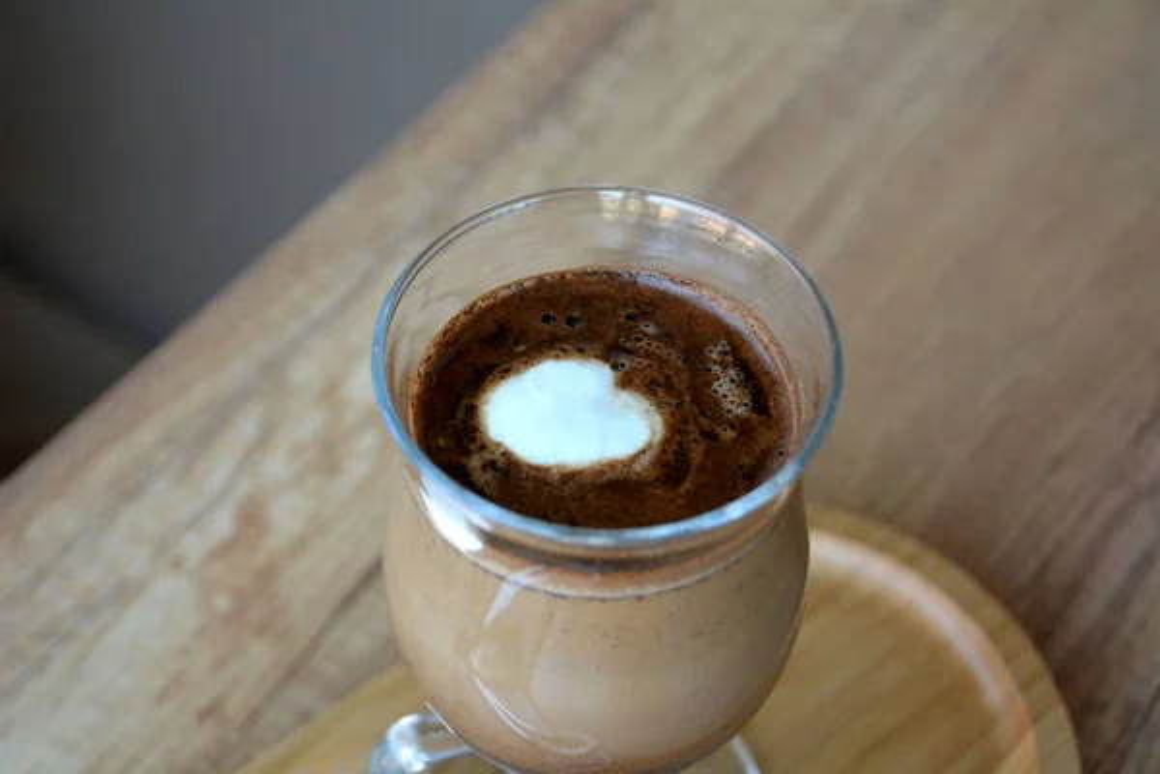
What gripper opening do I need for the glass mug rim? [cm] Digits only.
7.0
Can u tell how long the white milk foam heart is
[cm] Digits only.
3.2
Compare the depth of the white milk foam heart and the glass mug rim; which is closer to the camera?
glass mug rim
